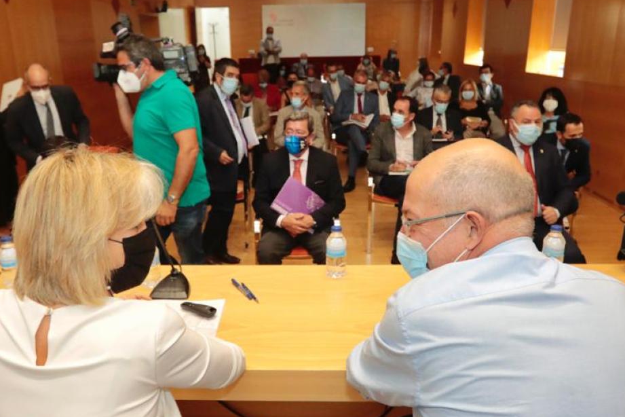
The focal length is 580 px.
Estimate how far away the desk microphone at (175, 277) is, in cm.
198.8
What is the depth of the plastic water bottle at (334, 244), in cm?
214.3
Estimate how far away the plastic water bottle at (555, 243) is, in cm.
223.2
